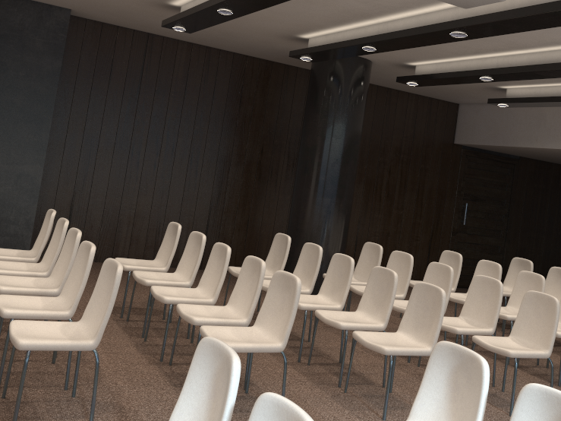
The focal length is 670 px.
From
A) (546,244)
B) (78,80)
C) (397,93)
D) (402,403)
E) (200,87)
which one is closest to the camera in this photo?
(402,403)

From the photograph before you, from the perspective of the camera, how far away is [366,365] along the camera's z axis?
609 cm

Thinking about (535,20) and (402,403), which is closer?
(535,20)

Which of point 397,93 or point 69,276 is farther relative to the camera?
point 397,93

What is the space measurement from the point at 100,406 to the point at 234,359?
6.73 ft

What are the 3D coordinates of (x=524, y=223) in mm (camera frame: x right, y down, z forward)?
(4488, 223, 12482)

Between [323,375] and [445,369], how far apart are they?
238cm

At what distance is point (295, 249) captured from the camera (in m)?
8.57

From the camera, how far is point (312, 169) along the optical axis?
8458mm

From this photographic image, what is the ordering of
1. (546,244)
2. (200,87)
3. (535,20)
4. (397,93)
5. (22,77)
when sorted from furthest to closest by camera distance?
1. (546,244)
2. (397,93)
3. (200,87)
4. (22,77)
5. (535,20)

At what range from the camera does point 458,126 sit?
11455 mm

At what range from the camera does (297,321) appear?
736 cm

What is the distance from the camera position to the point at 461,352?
3254 millimetres

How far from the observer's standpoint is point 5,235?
8002mm

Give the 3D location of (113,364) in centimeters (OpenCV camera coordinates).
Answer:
(-122, 111, 504)

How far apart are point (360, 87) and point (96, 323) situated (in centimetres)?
536

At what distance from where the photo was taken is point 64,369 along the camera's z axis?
187 inches

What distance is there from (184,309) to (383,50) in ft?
10.9

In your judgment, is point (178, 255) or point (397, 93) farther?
point (397, 93)

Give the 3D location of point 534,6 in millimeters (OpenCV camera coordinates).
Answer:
(1785, -1427, 4569)

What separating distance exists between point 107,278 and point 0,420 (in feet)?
3.07

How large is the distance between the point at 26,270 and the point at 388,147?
6774 mm

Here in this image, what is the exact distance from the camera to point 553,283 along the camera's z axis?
859cm
